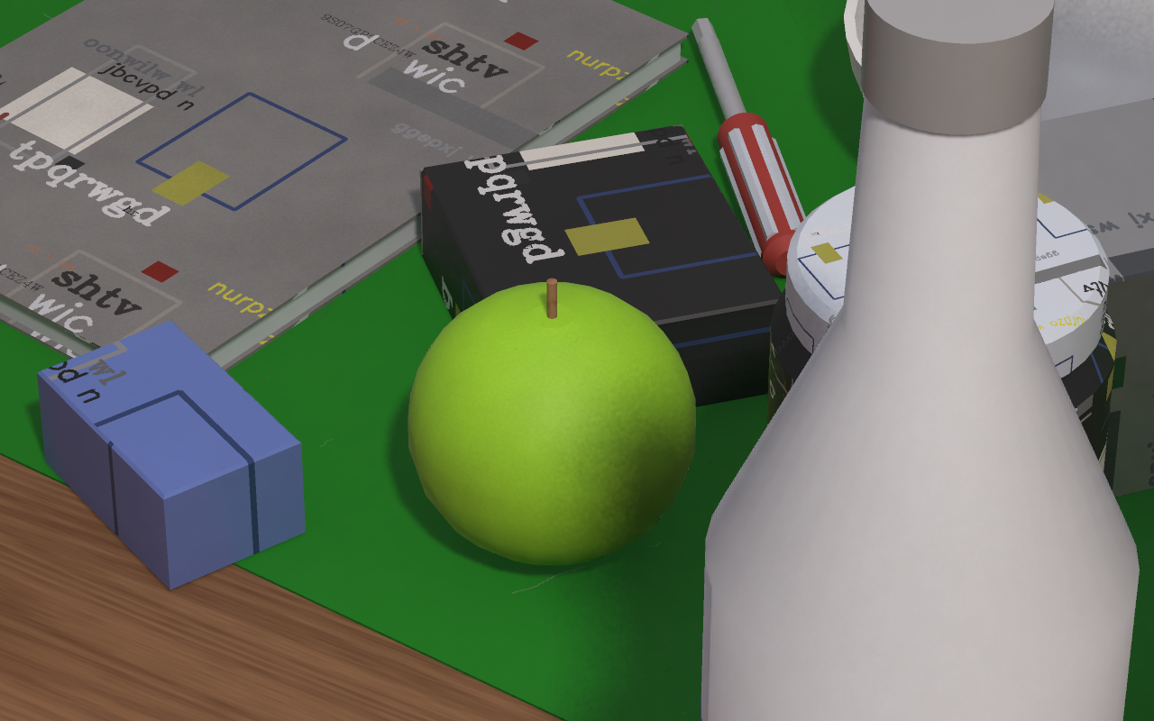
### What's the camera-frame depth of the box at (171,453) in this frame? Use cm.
99.4 centimeters

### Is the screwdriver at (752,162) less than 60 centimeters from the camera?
No

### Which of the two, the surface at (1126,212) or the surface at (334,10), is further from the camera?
The surface at (334,10)

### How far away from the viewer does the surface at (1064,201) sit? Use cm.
101.2 centimeters

